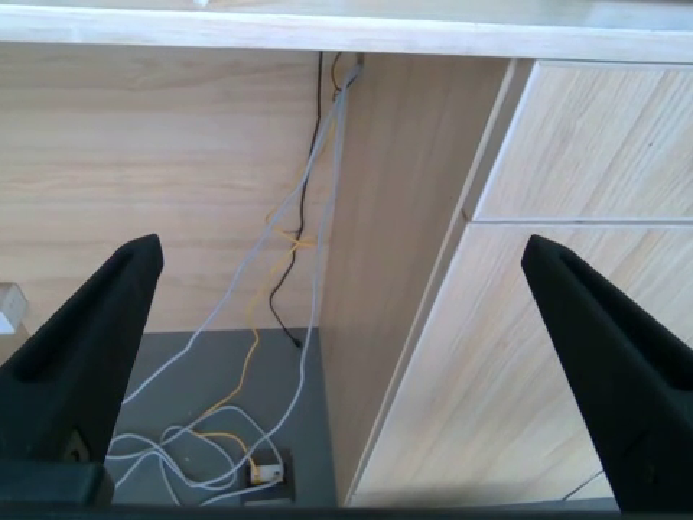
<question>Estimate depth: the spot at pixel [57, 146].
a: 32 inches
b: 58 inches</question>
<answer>a</answer>
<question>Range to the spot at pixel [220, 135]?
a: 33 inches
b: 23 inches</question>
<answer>a</answer>
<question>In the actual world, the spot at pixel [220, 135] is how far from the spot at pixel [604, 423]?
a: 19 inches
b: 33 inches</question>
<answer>b</answer>
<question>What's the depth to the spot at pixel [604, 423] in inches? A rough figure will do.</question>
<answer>4 inches</answer>
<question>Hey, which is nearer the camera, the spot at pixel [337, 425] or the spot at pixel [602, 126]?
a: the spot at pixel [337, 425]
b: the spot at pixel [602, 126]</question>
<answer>b</answer>
